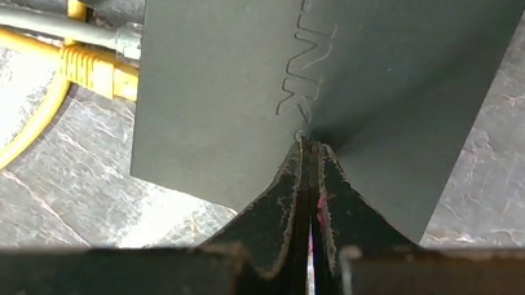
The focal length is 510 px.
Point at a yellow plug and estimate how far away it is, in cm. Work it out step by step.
Pixel: (95, 69)
Endpoints: (92, 90), (107, 52)
Span in the image = sqrt((107 - 92)**2 + (90 - 52)**2) = 41 px
Physical span ~ 1.4 cm
Depth = focal length * physical span / span in the image = 510 * 1.4 / 41 = 17.4 cm
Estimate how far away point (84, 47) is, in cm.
17.3
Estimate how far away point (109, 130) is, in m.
0.20
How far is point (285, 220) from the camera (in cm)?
9.1
